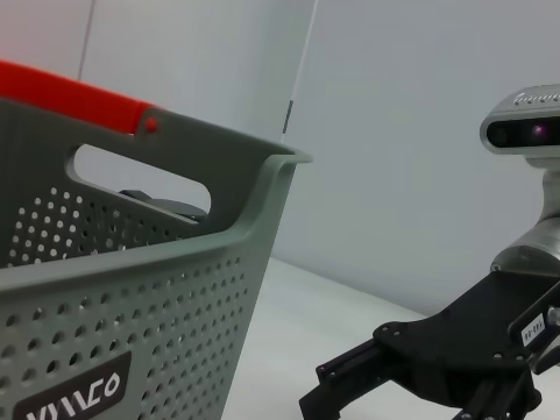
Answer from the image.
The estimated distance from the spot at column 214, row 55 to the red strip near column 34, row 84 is 29.5 centimeters.
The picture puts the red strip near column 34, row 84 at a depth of 47.6 centimeters.
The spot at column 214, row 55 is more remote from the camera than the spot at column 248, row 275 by 38.3 centimeters.
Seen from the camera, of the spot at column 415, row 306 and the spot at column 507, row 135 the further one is the spot at column 415, row 306.
